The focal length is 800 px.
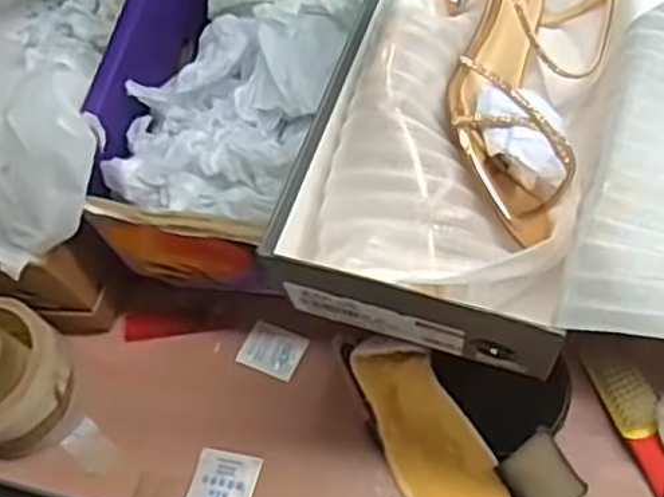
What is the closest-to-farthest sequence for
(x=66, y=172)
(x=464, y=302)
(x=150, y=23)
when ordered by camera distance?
(x=464, y=302) < (x=66, y=172) < (x=150, y=23)

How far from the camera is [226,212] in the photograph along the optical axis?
0.54 meters

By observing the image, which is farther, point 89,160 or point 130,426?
point 130,426

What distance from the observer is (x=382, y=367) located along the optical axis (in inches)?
23.40

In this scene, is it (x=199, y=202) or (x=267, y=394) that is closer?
(x=199, y=202)

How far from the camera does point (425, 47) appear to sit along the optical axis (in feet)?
1.49

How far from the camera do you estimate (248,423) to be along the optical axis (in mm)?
612

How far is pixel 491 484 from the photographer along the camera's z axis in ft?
1.78

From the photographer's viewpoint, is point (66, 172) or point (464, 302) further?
point (66, 172)

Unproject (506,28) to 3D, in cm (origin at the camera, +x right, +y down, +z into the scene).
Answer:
(10.3, -13.1, 45.8)

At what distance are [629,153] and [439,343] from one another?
14.6cm

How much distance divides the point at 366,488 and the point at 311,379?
0.09 meters

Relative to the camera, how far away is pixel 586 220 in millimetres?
385

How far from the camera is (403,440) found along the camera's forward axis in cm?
56.9

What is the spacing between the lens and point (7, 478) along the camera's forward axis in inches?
24.01

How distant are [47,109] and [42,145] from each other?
5.6 centimetres

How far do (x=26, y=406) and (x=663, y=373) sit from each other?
1.431 feet

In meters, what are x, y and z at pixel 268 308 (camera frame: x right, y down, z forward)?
(-0.045, 0.045, 0.634)

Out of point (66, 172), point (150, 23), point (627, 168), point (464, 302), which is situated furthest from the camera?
point (150, 23)

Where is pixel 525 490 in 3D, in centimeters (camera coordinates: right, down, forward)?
(13.2, 16.5, 53.8)

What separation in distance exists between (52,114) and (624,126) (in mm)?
345

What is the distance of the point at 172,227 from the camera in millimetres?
519

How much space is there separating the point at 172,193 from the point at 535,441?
0.959 feet
